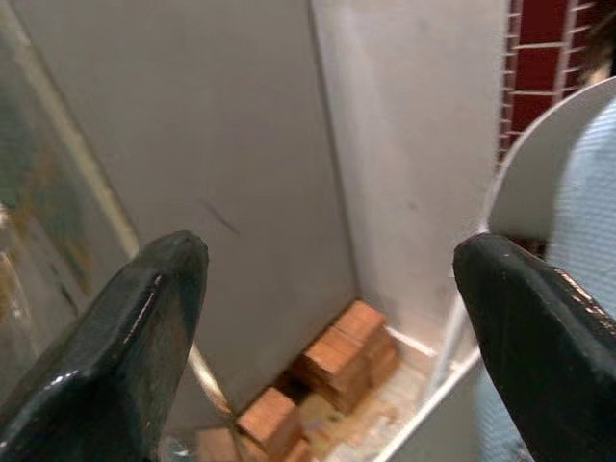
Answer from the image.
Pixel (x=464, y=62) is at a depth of 51.2 centimeters.
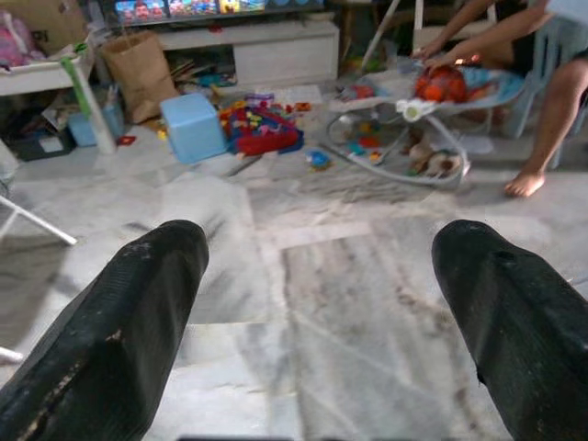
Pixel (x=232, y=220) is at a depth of 126.5 centimeters.
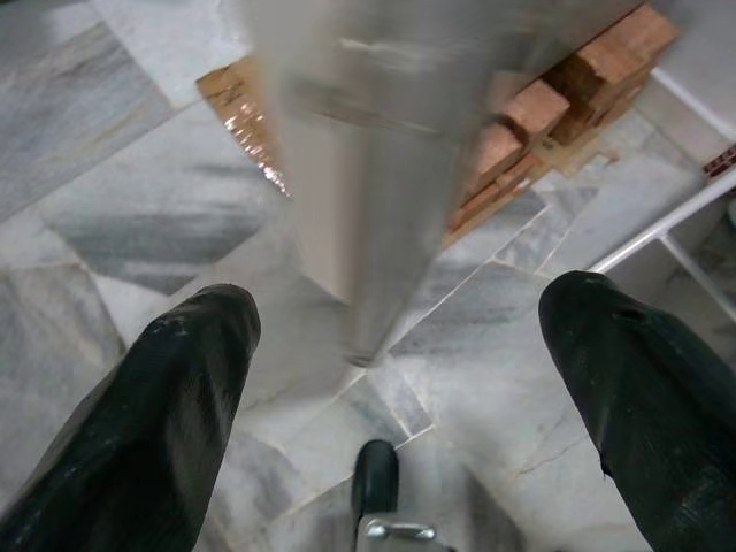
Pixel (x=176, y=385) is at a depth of 6.6 centimeters.
